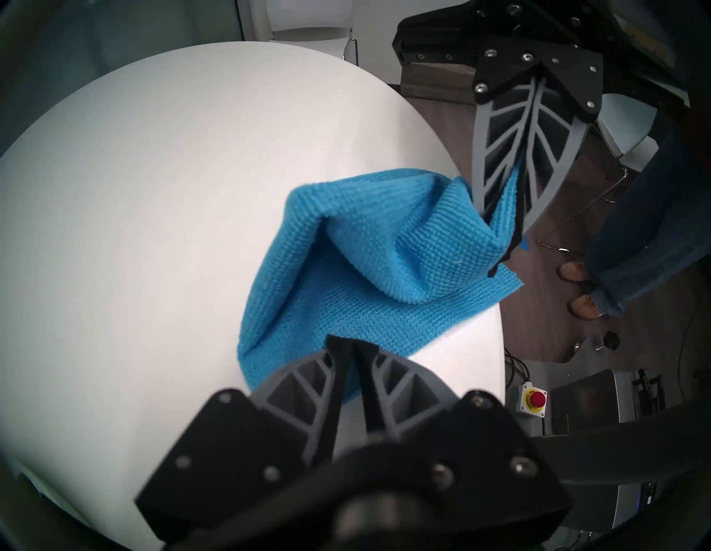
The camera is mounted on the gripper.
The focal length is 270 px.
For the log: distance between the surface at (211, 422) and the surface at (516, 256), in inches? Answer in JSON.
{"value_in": 48.4}

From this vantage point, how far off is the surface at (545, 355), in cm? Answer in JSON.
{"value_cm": 83.8}

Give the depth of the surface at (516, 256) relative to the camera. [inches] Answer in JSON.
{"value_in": 41.8}

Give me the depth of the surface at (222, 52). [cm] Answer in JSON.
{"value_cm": 36.0}

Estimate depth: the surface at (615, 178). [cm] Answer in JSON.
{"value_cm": 141.2}

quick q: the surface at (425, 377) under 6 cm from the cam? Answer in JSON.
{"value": false}

